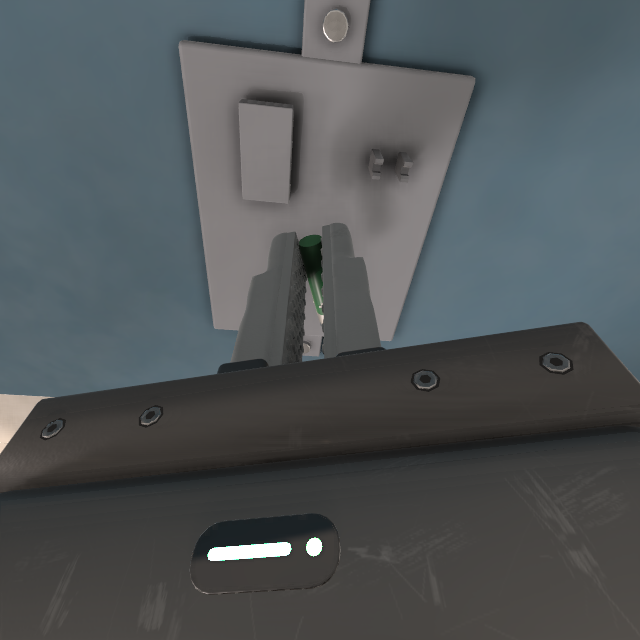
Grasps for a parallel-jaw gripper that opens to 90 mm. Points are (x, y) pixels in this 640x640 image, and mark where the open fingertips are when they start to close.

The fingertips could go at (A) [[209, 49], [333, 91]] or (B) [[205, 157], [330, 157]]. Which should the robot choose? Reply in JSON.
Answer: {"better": "B", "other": "misses"}

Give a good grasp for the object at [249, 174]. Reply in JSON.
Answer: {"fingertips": [[216, 146], [316, 158]]}

